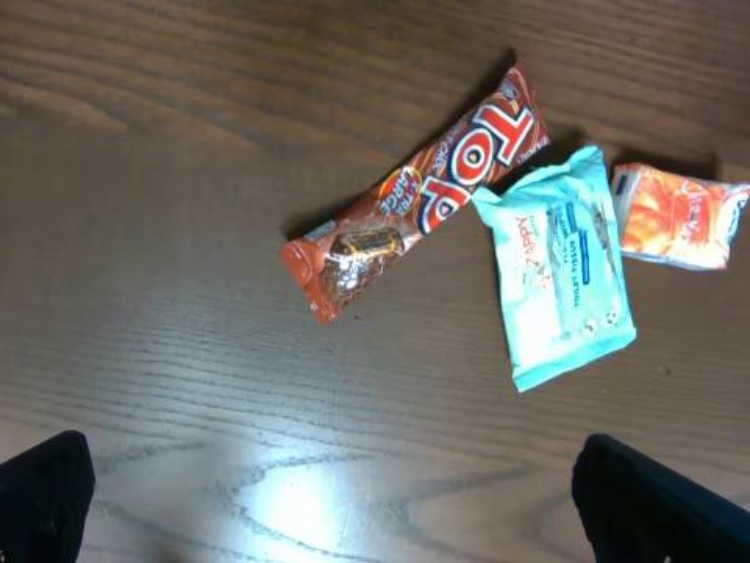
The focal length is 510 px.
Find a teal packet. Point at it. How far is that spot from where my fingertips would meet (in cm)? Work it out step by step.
Where the fingertips would meet: at (325, 462), depth ≈ 9.5 cm
Teal packet: at (550, 219), depth ≈ 27.9 cm
Forward = object depth - fingertip depth = 27.9 - 9.5 = 18.4 cm
Right of the fingertips ≈ 12.2 cm
Down from the fingertips ≈ -6.8 cm
Straight-line distance = sqrt(forward^2 + right^2 + down^2) = sqrt(18.4^2 + 12.2^2 + (-6.8)^2) = 23.1 cm
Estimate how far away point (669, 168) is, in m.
0.319
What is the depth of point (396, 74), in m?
0.294
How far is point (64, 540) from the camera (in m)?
0.087
